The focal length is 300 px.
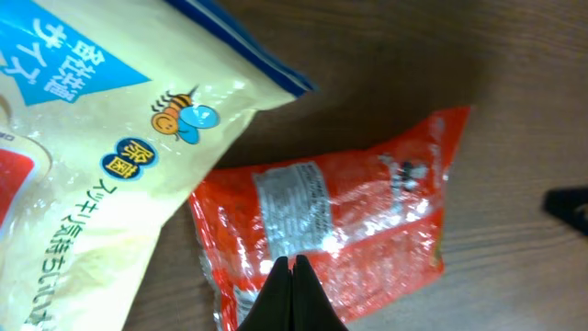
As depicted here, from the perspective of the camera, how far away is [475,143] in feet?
0.708

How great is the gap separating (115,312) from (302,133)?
11.5 centimetres

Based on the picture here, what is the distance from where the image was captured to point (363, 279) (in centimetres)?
15.8

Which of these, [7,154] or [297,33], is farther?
[297,33]

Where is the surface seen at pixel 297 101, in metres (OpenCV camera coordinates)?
(0.001, -0.033, 0.153)

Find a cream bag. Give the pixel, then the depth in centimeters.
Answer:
[111,211], 10.9 centimeters

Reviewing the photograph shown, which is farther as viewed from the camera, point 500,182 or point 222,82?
point 500,182

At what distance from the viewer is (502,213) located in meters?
0.244

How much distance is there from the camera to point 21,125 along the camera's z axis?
0.094 metres

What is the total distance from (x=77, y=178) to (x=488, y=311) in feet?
1.039

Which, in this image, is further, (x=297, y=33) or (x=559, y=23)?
(x=559, y=23)

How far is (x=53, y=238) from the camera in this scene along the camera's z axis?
0.103m

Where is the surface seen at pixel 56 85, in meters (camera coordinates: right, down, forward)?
(-0.074, -0.025, 0.092)

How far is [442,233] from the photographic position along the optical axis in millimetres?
217

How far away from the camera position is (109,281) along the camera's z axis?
0.116m

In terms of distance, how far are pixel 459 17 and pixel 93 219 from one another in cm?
22.7

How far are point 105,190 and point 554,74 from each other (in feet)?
1.057

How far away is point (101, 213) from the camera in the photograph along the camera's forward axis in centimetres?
10.7
